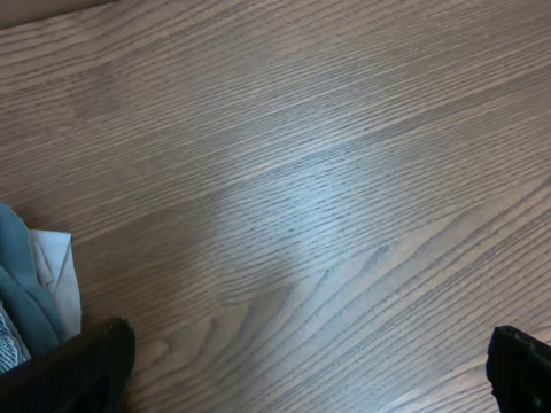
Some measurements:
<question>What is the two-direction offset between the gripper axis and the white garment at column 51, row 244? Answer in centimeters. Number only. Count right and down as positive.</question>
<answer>(-17.2, 5.7)</answer>
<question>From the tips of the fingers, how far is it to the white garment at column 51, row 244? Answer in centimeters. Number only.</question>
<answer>22.7</answer>
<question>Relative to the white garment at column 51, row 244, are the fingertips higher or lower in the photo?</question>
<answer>lower</answer>
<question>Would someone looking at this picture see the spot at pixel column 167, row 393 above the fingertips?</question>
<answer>no</answer>
